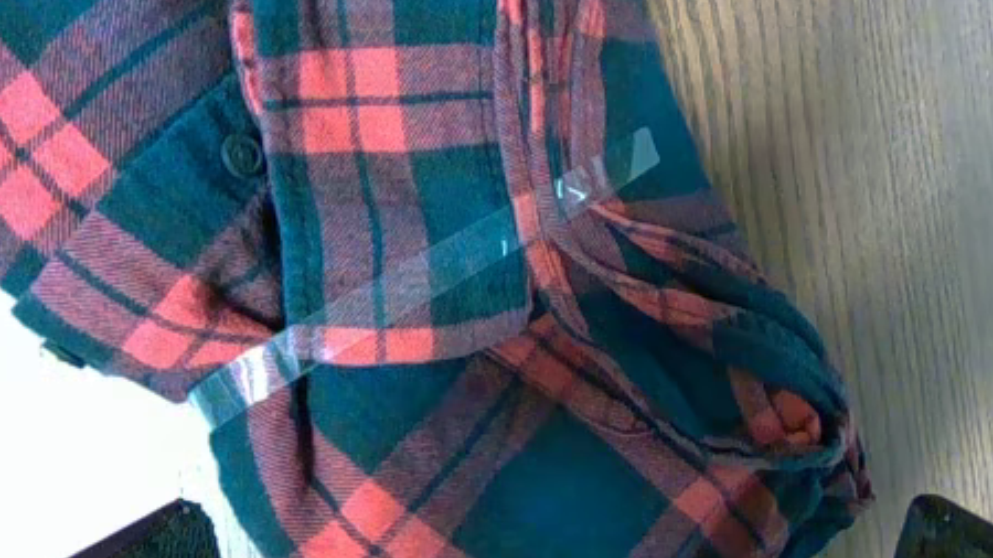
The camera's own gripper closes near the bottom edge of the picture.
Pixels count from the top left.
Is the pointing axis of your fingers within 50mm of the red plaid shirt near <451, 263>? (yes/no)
Yes.

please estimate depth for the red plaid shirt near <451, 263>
About 190mm.

